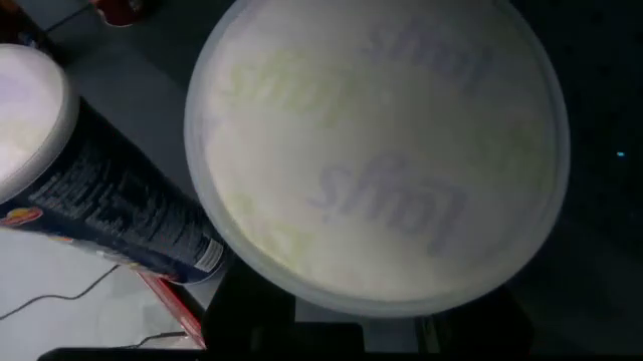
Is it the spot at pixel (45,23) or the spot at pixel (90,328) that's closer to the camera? Comparing the spot at pixel (45,23) and the spot at pixel (90,328), the smaller distance from the camera belongs to the spot at pixel (90,328).
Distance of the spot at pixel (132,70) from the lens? The range from the camera to the spot at pixel (132,70) is 39.5 cm.
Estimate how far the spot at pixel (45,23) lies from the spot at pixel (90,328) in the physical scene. Measured in 3D, the distance from the spot at pixel (90,328) to the spot at pixel (45,23) is 39.7 cm.
